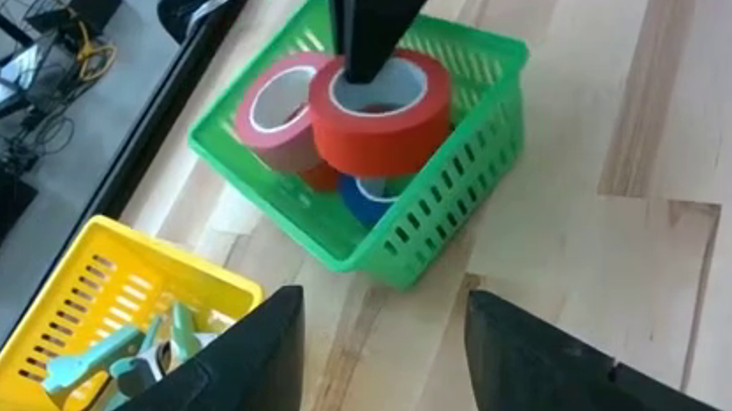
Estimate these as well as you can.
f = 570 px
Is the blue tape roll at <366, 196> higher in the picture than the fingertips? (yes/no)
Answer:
Yes
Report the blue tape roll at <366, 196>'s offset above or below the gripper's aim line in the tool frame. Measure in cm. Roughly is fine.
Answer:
Down 3 centimetres
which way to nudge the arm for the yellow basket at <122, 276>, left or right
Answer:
Left
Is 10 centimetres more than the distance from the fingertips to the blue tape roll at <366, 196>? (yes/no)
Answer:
No
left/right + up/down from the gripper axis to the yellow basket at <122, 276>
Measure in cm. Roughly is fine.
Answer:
Left 13 centimetres, then down 9 centimetres
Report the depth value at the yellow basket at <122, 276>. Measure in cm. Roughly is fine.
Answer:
About 33 centimetres
